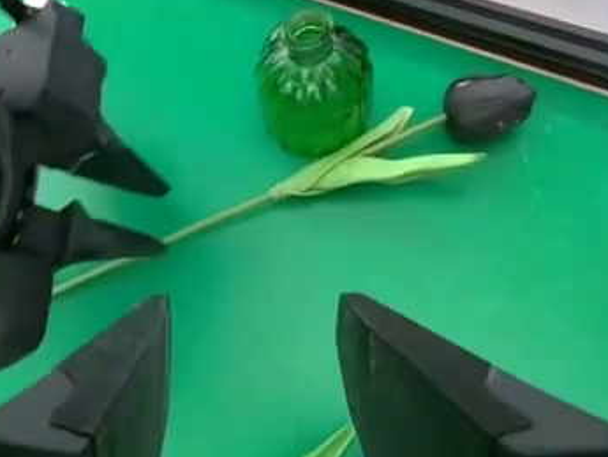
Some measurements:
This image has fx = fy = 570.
What depth does the camera see the black tulip at pixel 489,103 at? Reply in plain English. Answer: Estimated at 32.7 centimetres.
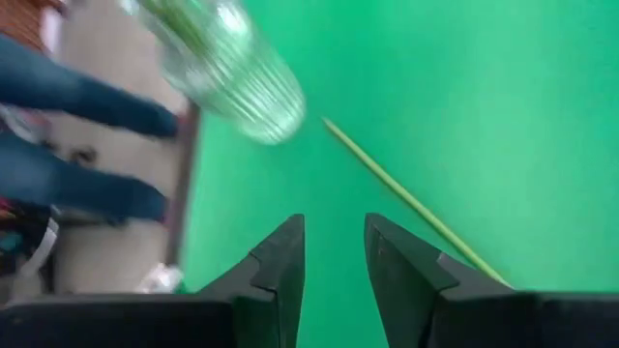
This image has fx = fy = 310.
What depth does the camera see the surface at 550,242 at? Reply in plain English. Answer: Estimated at 18.1 centimetres.
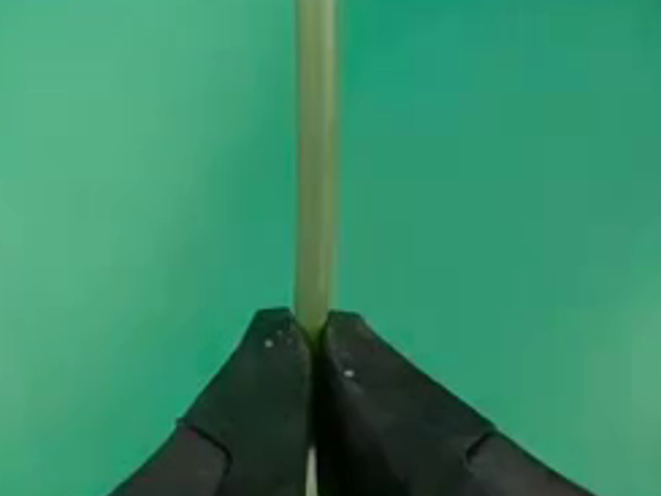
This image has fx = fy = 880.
What depth does the camera see the surface at 646,416 at? Reply in plain English. Answer: Estimated at 44.1 centimetres.
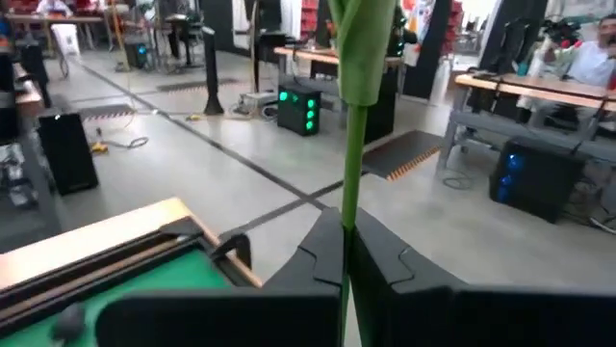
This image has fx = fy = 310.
What depth does the camera see the surface at 268,16 at? Reply in plain English. Answer: Estimated at 364.0 centimetres.
